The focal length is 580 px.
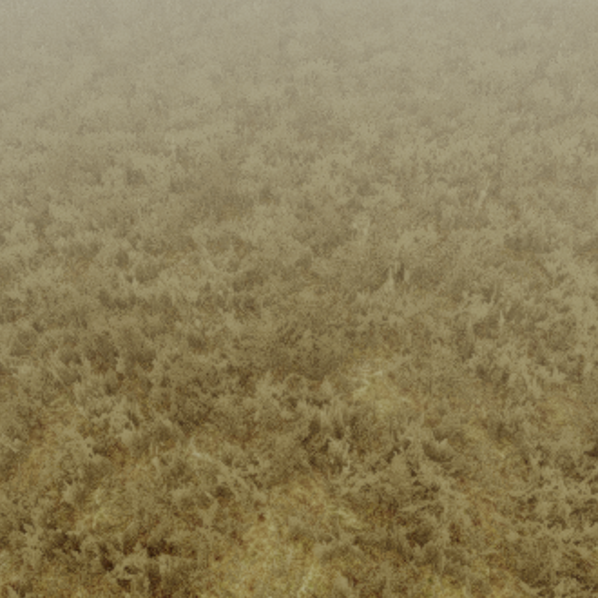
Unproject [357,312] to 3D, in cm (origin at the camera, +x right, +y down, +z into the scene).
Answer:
(55, 13, 607)

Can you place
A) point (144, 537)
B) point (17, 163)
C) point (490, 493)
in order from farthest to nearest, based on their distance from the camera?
point (17, 163) → point (490, 493) → point (144, 537)

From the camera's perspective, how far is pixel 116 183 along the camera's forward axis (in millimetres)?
7602

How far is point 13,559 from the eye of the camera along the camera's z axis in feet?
14.3

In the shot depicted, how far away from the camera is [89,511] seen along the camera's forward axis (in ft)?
15.3

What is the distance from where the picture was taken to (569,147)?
294 inches

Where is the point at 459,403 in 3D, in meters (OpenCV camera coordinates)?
(1.37, 0.92, 5.46)

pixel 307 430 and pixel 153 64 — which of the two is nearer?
pixel 307 430

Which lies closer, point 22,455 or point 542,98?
point 22,455

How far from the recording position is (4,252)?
21.0 ft

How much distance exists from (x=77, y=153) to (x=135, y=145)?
2.99 ft

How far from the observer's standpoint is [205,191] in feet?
23.7

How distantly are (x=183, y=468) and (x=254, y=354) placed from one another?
1178 millimetres

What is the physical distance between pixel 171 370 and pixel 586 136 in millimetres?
6132

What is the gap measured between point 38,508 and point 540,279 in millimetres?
5099

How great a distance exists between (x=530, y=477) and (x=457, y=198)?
3645mm

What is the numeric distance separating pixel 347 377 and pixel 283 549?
1.57 metres

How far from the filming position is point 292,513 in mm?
4688

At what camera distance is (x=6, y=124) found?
9467mm

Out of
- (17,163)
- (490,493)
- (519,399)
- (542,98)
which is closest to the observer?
(490,493)

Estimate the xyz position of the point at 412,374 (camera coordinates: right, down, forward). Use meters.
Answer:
(0.92, 0.64, 5.15)

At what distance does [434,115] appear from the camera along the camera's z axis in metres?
8.52

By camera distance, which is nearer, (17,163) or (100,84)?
(17,163)
